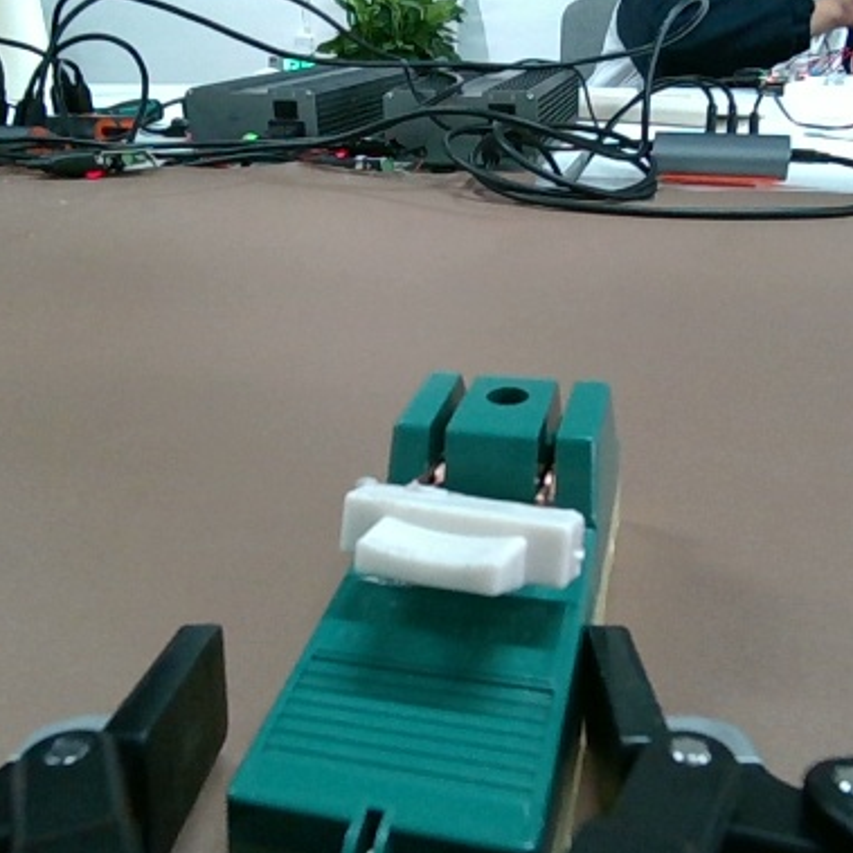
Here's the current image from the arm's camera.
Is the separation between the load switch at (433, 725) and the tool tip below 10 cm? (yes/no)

yes

